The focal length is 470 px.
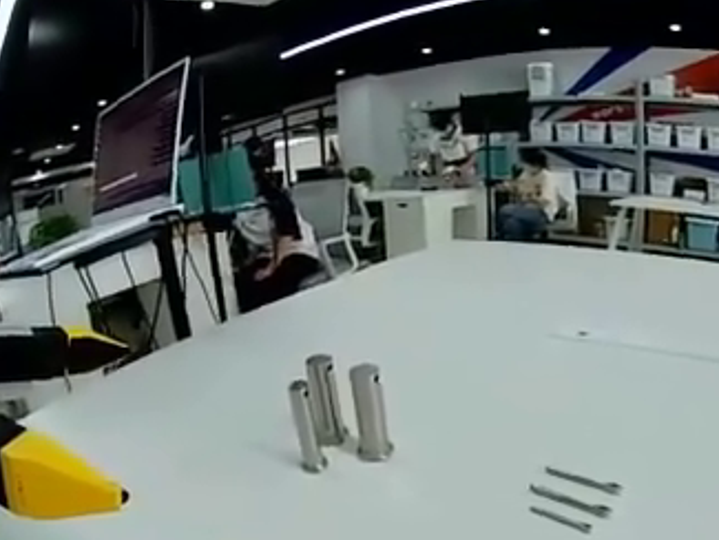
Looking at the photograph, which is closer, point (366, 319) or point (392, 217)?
point (366, 319)

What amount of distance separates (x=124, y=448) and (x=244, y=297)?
2.073 meters

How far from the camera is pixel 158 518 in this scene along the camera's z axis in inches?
10.00

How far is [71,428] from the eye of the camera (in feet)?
1.283

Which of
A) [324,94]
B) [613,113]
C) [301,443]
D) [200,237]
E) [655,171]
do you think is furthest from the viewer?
[324,94]

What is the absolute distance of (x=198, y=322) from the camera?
2.150 m

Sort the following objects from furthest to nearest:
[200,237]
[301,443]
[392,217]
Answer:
1. [392,217]
2. [200,237]
3. [301,443]

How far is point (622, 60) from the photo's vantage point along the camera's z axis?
14.904 ft

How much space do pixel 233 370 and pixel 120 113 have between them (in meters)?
0.624

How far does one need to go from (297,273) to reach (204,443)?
217.7cm

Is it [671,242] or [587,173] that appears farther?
[587,173]

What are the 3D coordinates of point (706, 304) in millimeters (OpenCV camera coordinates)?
(503, 29, 549)

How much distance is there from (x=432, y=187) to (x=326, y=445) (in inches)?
178.94

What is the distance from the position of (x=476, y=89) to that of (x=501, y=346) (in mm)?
5908

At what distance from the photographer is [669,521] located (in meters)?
0.188

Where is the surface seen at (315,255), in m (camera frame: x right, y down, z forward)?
(-0.239, -0.081, 2.542)

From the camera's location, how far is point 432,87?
6014 mm

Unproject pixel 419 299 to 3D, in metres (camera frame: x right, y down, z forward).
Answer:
(0.087, 0.043, 0.679)

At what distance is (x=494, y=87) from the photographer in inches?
218.15

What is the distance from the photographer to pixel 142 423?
389 mm

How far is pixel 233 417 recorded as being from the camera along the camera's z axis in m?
0.383

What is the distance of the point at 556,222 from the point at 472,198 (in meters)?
1.062

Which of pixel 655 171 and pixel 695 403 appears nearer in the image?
pixel 695 403
